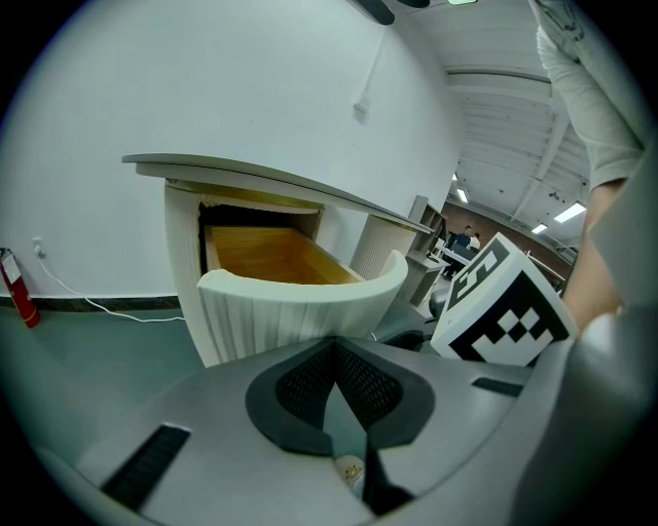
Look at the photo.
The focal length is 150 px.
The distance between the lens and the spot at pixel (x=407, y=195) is 1314 mm.
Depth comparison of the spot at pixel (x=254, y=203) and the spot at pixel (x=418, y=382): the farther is the spot at pixel (x=254, y=203).
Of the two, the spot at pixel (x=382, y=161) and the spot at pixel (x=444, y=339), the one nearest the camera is the spot at pixel (x=444, y=339).
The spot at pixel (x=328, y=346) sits 98 mm from the camera.
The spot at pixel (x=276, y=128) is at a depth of 549 mm.
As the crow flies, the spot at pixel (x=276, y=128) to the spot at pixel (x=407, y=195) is 1235 mm.
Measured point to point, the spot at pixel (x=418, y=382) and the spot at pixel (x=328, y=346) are 62 mm apart.
